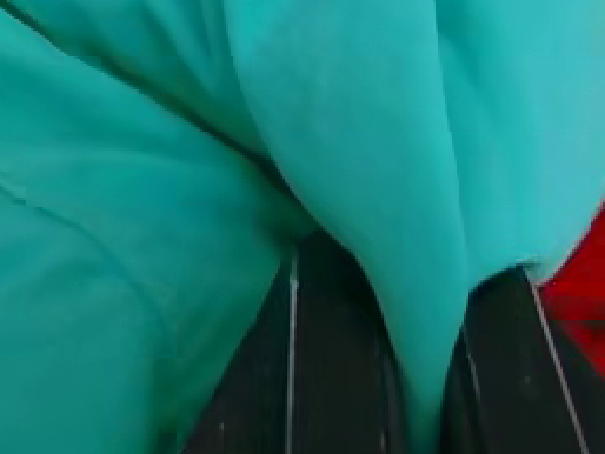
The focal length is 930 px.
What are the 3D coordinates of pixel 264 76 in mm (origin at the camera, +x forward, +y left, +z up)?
(85, 3, 14)

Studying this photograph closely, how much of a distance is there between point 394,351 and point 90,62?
6.0 cm

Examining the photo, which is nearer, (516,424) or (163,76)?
(516,424)

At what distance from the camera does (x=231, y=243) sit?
0.096m

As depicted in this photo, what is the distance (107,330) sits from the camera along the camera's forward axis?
91 mm

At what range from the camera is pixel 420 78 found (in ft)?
0.256

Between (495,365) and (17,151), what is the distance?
6.4 cm

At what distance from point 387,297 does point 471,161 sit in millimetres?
16

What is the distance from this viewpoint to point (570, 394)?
65 millimetres

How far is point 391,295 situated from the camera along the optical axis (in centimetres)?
7.0

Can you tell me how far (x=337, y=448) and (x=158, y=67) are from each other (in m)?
0.057

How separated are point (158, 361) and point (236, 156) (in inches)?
0.94

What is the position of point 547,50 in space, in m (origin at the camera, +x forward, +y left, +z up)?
(0.093, -0.025, 0.018)

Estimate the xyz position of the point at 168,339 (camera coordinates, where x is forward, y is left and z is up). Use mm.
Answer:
(90, 13, -11)

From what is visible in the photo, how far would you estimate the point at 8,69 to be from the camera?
0.109 metres

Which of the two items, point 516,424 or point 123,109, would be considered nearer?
point 516,424

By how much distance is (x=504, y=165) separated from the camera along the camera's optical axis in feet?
0.268

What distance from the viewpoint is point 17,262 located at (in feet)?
0.320

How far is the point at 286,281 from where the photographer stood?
72mm

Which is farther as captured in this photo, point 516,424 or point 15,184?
point 15,184

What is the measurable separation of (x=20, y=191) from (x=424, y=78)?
49mm
